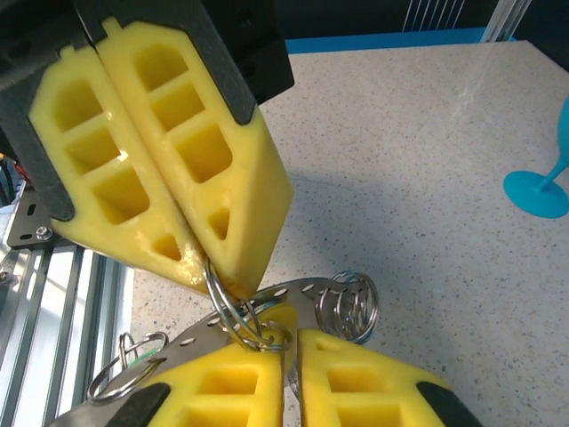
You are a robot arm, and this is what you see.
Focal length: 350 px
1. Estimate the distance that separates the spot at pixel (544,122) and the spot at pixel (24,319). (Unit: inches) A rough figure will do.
27 inches
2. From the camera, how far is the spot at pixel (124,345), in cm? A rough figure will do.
28 centimeters
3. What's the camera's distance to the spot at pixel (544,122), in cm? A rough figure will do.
50 centimeters
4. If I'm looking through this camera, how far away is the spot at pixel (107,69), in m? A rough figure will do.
0.08 meters
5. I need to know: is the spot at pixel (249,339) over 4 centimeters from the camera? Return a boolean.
true
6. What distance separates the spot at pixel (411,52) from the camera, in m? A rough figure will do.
0.62 meters
